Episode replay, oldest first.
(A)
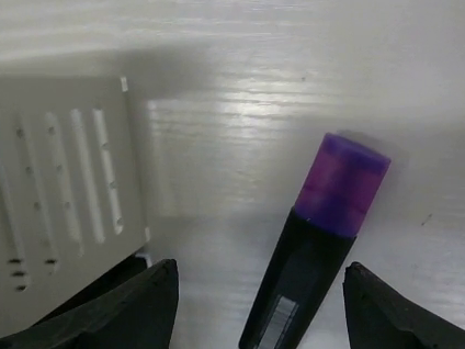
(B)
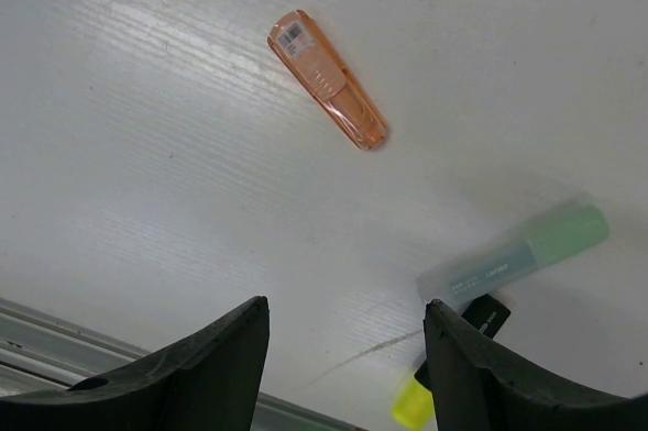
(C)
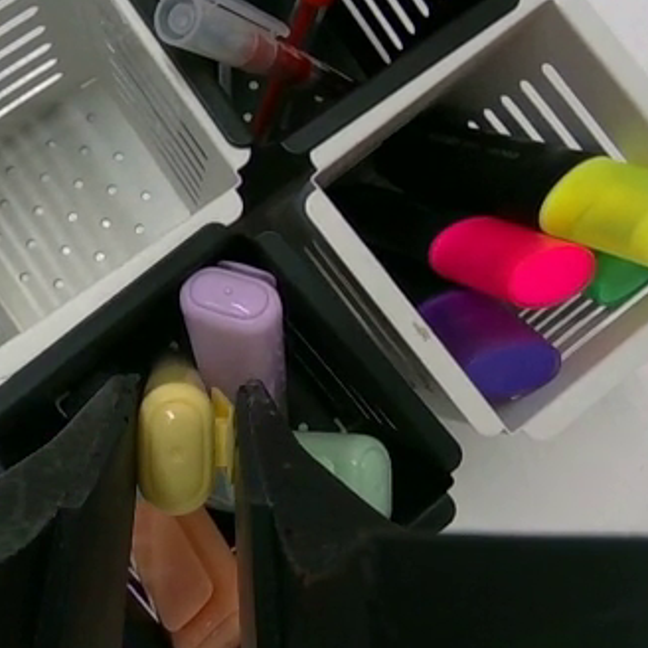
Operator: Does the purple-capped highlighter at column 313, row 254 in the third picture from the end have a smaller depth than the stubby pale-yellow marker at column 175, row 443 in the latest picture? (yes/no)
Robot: no
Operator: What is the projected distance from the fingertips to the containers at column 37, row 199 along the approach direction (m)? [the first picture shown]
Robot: 0.008 metres
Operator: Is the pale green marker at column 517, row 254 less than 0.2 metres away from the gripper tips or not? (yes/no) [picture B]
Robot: yes
